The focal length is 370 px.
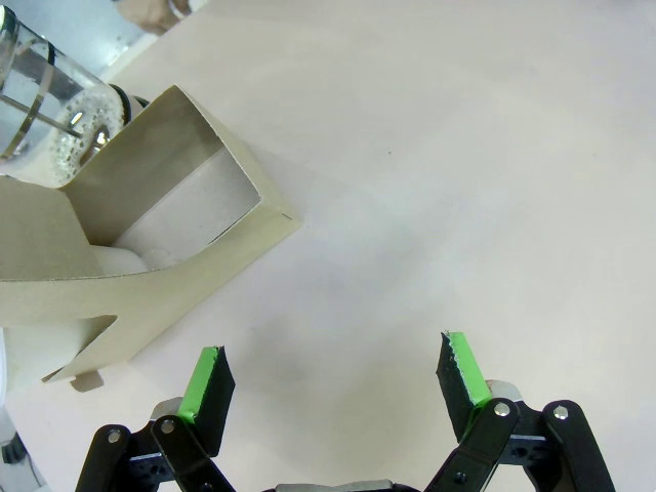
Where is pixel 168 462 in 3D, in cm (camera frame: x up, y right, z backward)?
(-5.4, -4.1, -7.8)

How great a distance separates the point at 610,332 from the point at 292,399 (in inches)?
9.23

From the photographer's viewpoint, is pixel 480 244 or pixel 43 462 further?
pixel 43 462

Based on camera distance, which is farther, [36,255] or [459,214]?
[459,214]

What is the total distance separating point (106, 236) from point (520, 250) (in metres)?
0.301

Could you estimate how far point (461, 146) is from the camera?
238mm

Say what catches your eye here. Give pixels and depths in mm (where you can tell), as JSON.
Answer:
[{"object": "carrier", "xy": [154, 236], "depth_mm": 264}, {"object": "clear glass jug", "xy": [47, 97]}]

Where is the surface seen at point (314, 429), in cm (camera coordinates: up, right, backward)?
(-12.2, -0.9, -23.4)

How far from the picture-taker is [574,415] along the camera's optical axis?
0.261 feet

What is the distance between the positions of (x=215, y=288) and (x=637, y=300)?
0.313 meters

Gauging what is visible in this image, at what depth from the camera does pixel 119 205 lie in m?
0.231

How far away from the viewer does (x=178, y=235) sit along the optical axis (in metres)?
0.261

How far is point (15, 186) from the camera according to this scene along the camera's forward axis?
0.132 meters

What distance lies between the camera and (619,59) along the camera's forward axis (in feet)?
0.733

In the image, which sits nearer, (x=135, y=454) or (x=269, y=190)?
(x=135, y=454)

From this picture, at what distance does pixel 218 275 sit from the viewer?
0.745 feet

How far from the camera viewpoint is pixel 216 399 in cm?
11.6

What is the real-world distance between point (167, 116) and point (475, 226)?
0.664 ft
